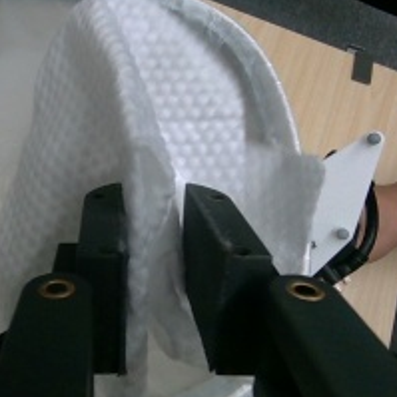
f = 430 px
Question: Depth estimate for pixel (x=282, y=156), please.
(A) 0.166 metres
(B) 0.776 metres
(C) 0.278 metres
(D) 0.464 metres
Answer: A

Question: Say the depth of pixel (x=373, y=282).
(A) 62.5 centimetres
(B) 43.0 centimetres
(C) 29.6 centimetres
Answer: B

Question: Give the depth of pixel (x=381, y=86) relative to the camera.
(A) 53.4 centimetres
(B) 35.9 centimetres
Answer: A

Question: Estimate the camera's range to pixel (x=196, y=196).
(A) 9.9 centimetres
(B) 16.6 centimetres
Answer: A

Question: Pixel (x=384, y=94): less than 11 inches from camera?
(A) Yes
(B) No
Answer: B

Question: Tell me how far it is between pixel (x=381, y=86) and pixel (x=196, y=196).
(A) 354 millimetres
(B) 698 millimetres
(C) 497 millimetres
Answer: C

